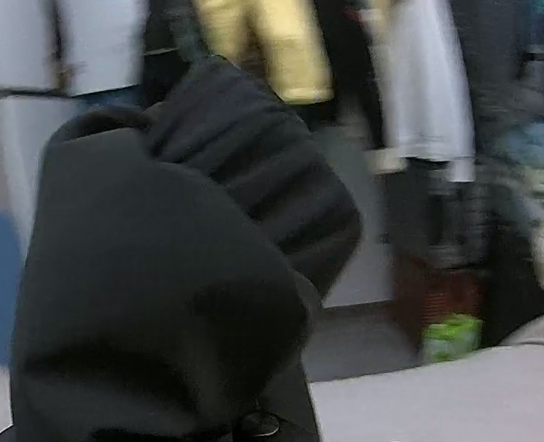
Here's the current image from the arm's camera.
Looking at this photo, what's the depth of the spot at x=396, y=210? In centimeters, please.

Roughly 210.5 centimeters from the viewpoint.

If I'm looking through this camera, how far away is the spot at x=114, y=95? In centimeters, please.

Around 190.2 centimeters.

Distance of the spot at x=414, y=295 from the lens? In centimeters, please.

Depth: 198.7 centimeters.

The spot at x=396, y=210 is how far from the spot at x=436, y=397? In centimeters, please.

Around 139.4 centimeters, point to point.

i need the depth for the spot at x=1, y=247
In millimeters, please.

It's 1123 millimeters away.

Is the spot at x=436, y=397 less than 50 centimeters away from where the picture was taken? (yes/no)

no

